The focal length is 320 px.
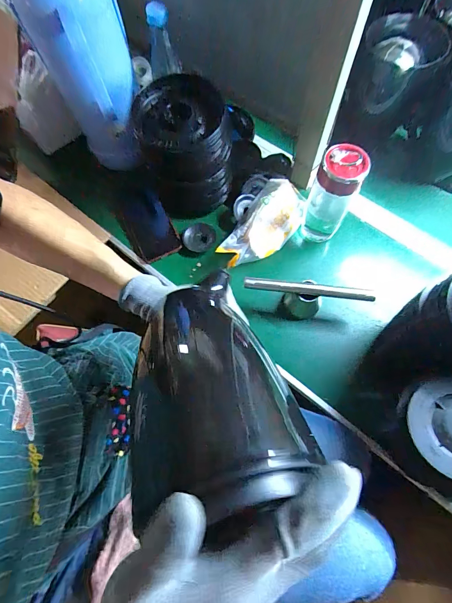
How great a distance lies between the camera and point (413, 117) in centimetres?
63.4

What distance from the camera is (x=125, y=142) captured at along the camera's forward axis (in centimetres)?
56.6

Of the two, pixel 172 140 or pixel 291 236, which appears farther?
pixel 291 236

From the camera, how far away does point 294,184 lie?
655mm

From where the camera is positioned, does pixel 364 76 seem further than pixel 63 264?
Yes

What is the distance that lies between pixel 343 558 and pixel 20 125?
816mm

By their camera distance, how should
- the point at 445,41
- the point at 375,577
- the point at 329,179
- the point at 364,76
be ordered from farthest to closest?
the point at 364,76, the point at 445,41, the point at 329,179, the point at 375,577

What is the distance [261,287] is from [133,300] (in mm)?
235

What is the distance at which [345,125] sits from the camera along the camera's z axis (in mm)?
714

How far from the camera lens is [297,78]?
0.562 m

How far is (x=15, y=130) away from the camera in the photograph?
0.603 meters

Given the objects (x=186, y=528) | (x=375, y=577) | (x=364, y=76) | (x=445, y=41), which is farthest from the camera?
(x=364, y=76)

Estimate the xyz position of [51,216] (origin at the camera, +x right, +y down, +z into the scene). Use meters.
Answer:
(-0.189, -0.092, 0.348)

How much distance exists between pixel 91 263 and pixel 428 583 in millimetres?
674

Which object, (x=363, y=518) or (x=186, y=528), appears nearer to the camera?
(x=186, y=528)

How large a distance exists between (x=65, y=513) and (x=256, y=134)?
69.4 centimetres

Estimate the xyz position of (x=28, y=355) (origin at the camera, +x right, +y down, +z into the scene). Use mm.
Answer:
(-215, 59, 353)

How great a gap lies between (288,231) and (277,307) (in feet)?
0.469

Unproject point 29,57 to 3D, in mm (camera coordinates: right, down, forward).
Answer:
(-293, -363, 482)

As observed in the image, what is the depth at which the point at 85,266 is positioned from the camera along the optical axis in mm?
351

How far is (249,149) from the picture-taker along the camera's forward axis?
671 millimetres

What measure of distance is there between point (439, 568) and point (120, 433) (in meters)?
0.531

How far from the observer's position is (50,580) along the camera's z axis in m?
0.352
